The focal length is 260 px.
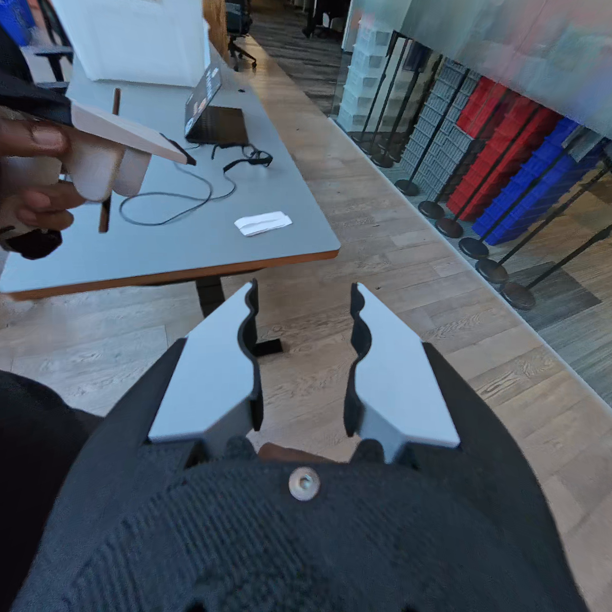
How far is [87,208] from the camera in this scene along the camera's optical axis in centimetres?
66.4

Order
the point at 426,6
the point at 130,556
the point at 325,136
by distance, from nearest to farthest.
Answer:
the point at 130,556
the point at 426,6
the point at 325,136

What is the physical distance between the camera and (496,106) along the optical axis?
1.81m

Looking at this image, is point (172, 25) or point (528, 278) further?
point (528, 278)

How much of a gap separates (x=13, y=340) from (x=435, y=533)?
5.773 ft

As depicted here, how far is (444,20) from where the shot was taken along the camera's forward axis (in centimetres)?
180.5

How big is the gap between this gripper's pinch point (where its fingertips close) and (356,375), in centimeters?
8.4

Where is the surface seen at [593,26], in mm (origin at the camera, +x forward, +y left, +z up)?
(1222, -1371, 1330)

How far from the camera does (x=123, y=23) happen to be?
0.97 metres

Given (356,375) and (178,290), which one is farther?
(178,290)

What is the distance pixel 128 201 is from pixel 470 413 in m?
0.89

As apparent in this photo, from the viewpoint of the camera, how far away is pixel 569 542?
1065mm

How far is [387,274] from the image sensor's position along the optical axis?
71.39 inches

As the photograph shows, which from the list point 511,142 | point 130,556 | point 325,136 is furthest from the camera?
point 325,136

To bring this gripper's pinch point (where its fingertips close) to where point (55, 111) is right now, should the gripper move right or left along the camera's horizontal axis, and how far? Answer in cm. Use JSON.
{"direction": "left", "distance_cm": 15.3}

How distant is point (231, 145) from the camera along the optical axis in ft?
3.14

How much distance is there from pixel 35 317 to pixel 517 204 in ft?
10.27

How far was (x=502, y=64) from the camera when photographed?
62.03 inches

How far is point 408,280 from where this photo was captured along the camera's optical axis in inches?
71.50

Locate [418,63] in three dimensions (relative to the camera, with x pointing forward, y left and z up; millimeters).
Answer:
(2208, -964, 2082)

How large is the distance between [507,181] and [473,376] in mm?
1676

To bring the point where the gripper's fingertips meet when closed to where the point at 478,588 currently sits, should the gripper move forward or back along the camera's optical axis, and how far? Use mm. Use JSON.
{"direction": "back", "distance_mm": 114}

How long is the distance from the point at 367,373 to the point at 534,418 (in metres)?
1.85

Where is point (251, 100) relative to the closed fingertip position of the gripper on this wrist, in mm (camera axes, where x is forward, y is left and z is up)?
(1077, 260, 968)

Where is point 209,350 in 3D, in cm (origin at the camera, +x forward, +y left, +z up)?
(8.6, 3.2, -1.5)

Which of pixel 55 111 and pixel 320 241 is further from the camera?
pixel 320 241

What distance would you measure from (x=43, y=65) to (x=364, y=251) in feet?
13.21
